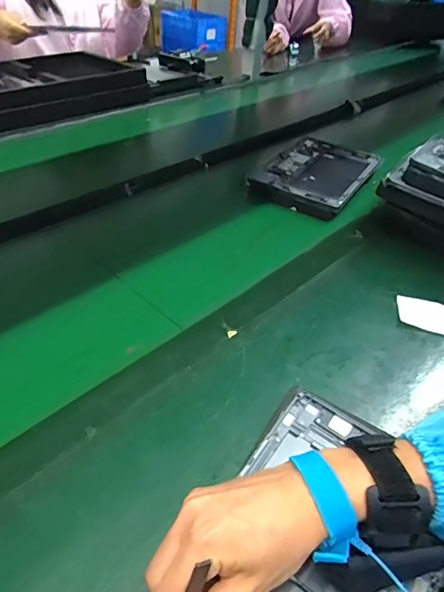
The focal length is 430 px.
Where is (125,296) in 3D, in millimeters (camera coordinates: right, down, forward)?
(-121, 0, 530)

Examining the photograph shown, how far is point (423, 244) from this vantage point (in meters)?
0.634

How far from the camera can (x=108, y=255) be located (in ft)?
3.098

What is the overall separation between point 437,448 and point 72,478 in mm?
273

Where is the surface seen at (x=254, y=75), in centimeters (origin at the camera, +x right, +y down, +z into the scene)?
(9.3, -63.9, 126.5)

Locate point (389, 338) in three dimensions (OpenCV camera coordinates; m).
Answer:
(0.196, 0.050, 0.503)

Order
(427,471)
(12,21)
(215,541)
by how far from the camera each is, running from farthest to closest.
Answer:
(12,21) > (427,471) > (215,541)

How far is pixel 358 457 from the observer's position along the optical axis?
27.1 centimetres

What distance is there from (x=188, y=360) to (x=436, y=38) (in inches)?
67.33

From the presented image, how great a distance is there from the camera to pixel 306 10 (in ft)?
5.516

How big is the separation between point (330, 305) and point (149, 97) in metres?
0.812

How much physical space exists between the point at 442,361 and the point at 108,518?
381 millimetres

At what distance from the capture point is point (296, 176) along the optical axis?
0.773 metres

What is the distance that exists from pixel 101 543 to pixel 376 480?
0.205 meters

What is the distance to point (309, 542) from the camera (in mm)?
245

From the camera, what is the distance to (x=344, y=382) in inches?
17.67

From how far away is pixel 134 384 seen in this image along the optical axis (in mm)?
417

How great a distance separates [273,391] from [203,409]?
0.247 feet

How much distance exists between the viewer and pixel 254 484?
0.860ft

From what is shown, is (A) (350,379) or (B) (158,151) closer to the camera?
(A) (350,379)

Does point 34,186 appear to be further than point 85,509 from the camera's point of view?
Yes

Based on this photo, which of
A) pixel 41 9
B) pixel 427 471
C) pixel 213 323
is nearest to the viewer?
pixel 427 471

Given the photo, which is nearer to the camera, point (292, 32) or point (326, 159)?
point (326, 159)
